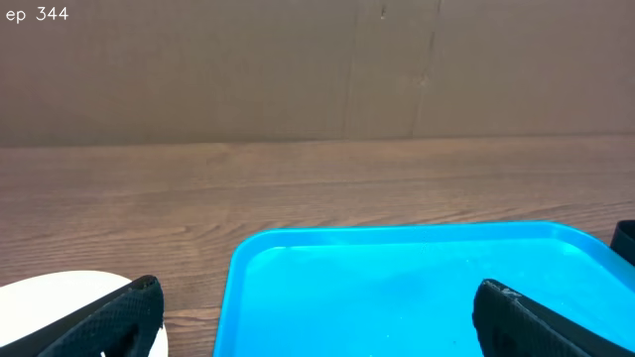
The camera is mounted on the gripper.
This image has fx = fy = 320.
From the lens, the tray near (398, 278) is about 322 mm away.
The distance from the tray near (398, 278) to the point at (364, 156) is 290 mm.
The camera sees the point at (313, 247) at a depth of 356 mm.
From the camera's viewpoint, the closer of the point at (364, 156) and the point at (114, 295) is the point at (114, 295).
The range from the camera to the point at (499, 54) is 589 mm.
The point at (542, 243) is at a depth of 377 mm.
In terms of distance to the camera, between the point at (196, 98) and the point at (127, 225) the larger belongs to the point at (196, 98).
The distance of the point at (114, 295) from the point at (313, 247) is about 286 mm.
